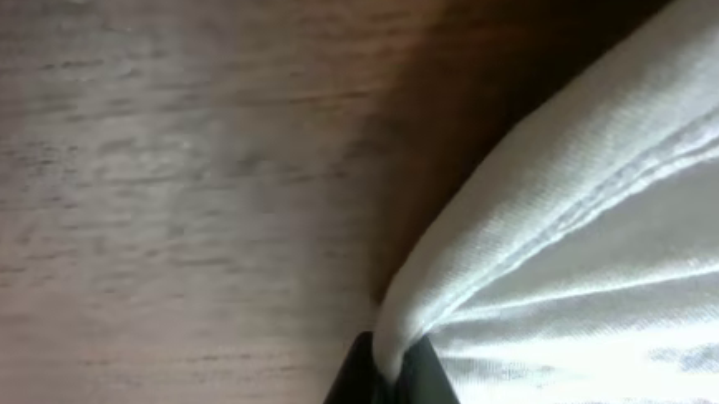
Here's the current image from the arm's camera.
Operator: How far does the spot at <149, 298> lie from the point of view of this shot? Give it in millimetres.
Robot: Depth: 102 mm.
Operator: How far does the spot at <464, 196> lie from the point of view of this shot? Give it in millimetres.
Robot: Depth: 75 mm.
Operator: How far does the spot at <242, 275> lie from the point of view of this shot? Give it in millimetres.
Robot: Depth: 94 mm.
Operator: How far does the spot at <438, 143> lie from the point of view of this shot? Give it in millimetres.
Robot: Depth: 69 mm.
Operator: How far does the spot at <151, 58> lie from the point of view of this shot? Give it in millimetres.
Robot: Depth: 61 mm.
